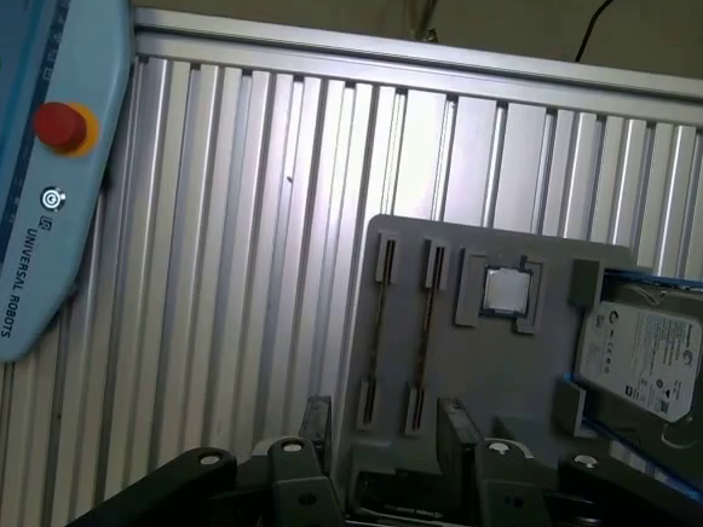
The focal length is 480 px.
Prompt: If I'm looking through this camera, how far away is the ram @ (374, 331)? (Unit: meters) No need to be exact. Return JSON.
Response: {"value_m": 0.37}

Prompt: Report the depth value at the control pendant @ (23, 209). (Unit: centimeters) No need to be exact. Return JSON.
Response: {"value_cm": 33}

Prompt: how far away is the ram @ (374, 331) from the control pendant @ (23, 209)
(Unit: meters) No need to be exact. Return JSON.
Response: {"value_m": 0.26}

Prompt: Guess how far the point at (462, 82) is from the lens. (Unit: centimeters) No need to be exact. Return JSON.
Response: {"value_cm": 37}

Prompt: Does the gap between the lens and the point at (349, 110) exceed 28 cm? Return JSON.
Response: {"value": true}

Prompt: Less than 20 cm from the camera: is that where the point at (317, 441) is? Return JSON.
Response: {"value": true}

